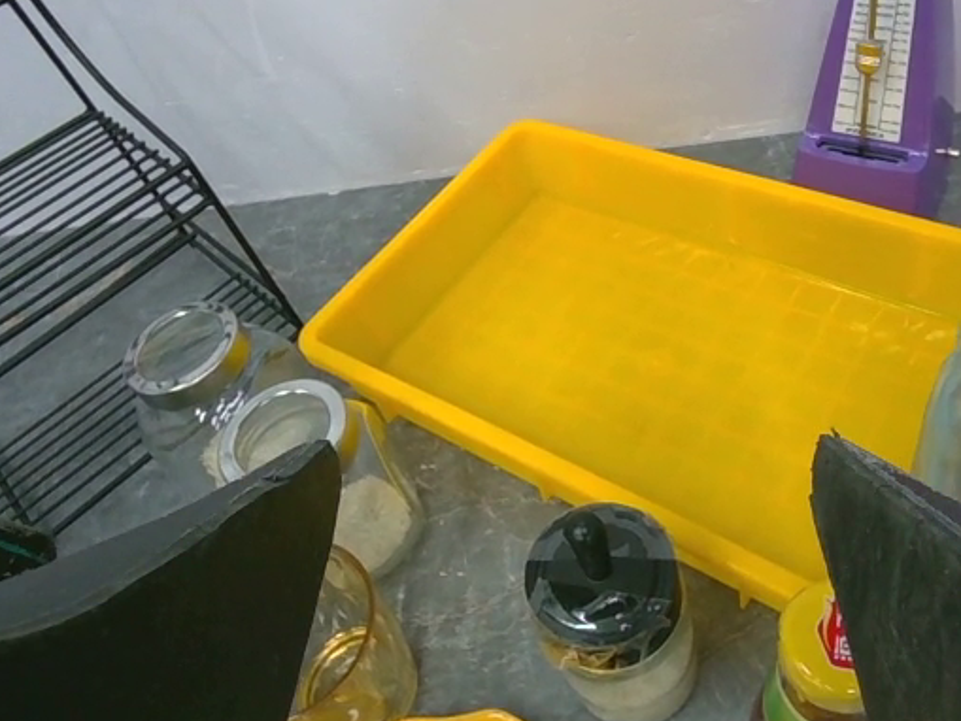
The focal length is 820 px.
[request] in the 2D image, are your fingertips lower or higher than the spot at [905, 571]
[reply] Higher
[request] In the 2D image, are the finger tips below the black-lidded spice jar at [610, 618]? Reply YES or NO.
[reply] NO
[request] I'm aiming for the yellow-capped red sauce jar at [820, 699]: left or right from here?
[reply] Right
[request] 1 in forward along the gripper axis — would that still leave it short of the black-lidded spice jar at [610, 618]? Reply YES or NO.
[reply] YES
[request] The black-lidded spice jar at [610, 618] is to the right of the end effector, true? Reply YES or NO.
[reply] YES
